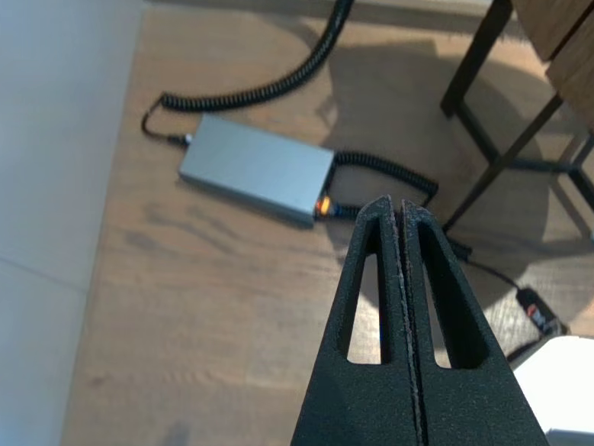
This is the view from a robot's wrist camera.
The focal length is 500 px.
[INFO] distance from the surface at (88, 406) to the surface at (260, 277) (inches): 12
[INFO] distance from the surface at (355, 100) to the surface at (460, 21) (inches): 10
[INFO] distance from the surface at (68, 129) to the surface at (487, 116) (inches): 26
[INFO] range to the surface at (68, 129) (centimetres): 68
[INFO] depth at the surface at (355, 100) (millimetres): 851
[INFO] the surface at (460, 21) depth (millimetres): 862
